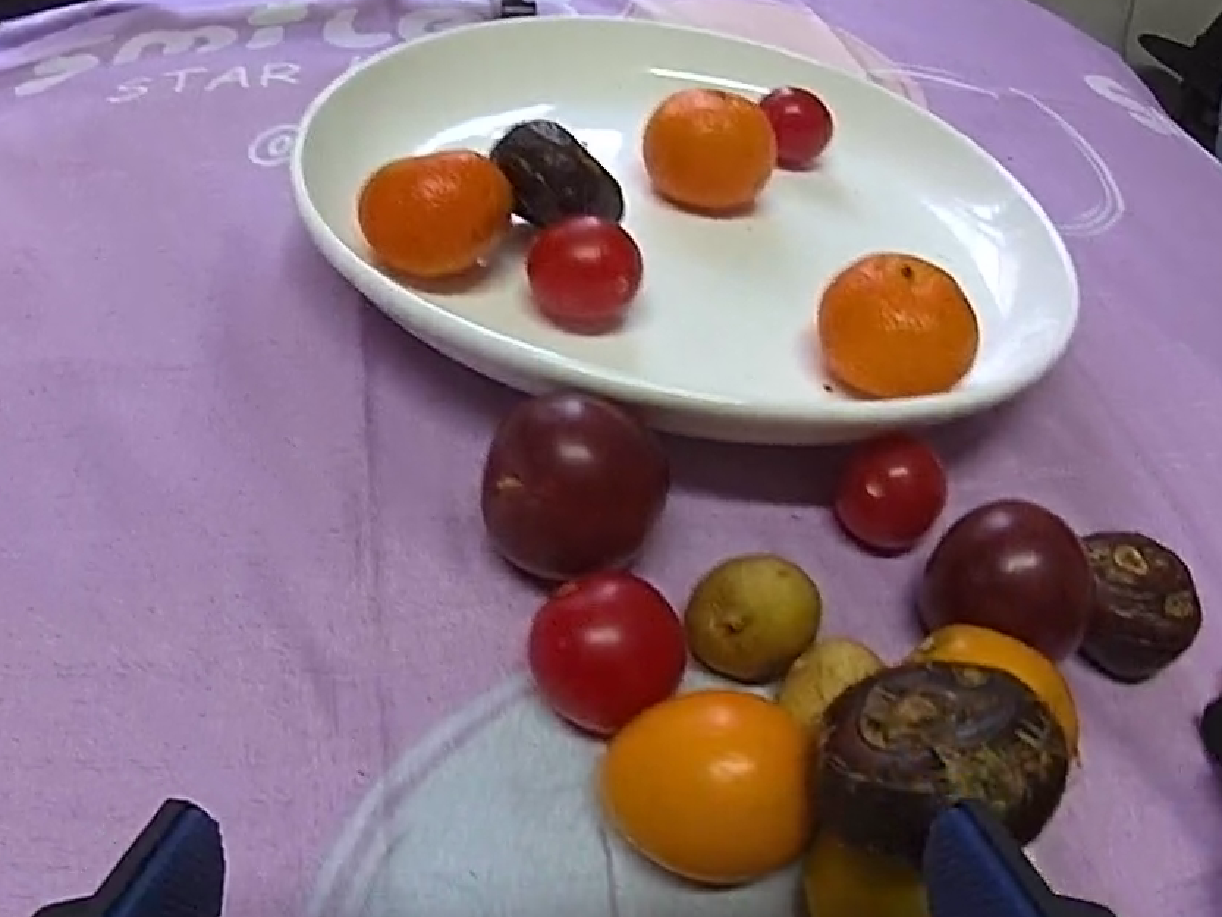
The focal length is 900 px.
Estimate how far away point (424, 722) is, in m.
0.178
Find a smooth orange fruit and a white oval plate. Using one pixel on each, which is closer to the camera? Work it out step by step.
Smooth orange fruit: pixel (707, 785), depth ≈ 14.7 cm
White oval plate: pixel (966, 217), depth ≈ 30.0 cm
Compare the depths: 14.7 < 30.0
Closer: smooth orange fruit
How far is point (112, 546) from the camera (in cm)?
19.4
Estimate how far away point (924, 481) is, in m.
0.205
